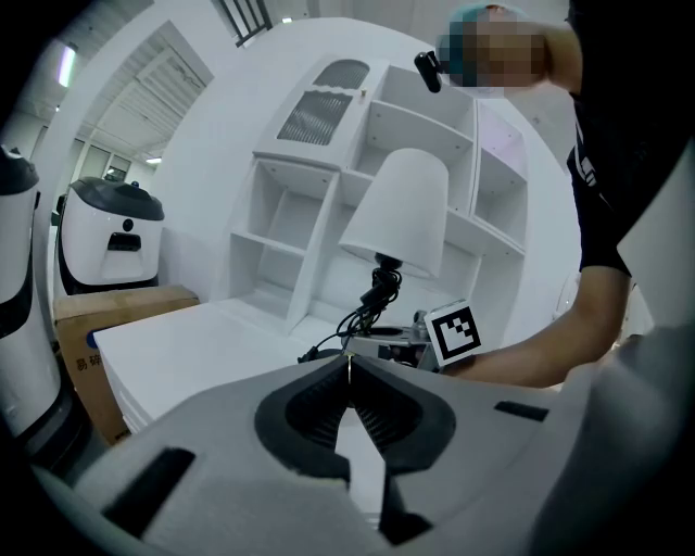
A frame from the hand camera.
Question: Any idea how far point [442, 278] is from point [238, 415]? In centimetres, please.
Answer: 78.8 cm

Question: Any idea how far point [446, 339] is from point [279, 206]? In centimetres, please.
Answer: 72.8 cm

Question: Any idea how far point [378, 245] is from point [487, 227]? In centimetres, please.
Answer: 47.7 cm

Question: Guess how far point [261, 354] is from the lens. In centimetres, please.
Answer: 34.0 cm

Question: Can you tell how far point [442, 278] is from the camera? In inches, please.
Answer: 26.8 in

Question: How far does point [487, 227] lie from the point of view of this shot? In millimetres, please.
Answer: 415 mm

